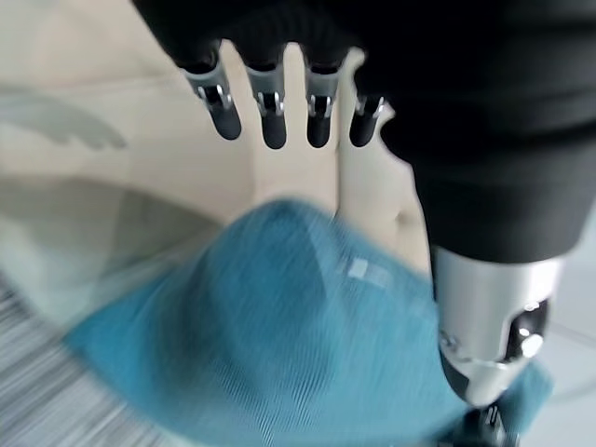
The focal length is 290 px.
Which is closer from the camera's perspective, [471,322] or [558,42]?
[558,42]

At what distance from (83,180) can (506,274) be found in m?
0.28

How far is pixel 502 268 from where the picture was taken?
7.8cm

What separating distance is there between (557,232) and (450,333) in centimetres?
5.5

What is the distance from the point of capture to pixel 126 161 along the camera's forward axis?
0.26 m

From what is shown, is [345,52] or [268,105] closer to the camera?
[345,52]

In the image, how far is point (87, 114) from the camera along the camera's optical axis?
225mm

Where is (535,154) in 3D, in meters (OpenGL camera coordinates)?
(0.043, 0.016, -0.055)

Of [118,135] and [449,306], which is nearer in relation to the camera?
[449,306]

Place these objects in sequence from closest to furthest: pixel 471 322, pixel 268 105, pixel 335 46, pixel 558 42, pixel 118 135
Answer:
1. pixel 558 42
2. pixel 335 46
3. pixel 471 322
4. pixel 268 105
5. pixel 118 135

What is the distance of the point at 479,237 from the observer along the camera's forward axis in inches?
2.87

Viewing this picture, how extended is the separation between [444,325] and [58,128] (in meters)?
0.28

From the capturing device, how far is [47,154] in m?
0.21

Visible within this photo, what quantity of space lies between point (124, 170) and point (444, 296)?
10.72 inches

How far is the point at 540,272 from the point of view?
0.265 feet

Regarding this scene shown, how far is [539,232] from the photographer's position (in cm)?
7.4

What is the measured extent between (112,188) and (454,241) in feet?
0.90

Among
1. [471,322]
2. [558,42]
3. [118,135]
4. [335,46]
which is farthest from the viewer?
[118,135]

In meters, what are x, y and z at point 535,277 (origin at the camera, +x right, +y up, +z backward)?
(0.064, -0.010, -0.081)

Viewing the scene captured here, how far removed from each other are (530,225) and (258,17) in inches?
3.17

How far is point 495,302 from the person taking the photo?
90 millimetres

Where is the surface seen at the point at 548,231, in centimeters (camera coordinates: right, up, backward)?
(6.2, 0.2, -7.4)

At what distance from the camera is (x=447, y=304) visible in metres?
0.10
